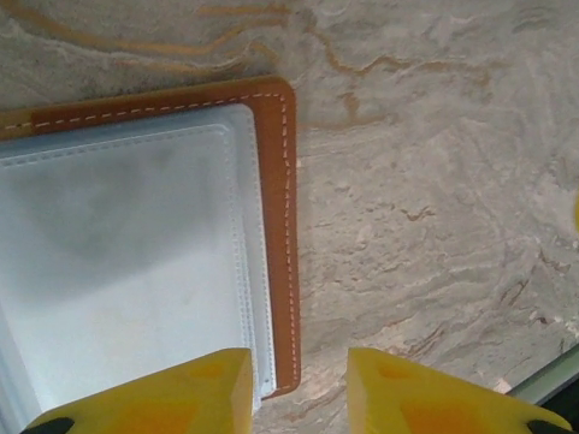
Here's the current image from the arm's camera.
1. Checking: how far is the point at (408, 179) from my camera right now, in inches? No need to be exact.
6 inches
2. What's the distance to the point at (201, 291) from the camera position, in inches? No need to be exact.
5 inches
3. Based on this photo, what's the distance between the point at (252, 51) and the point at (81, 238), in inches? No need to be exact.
2 inches
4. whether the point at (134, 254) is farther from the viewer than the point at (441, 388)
yes
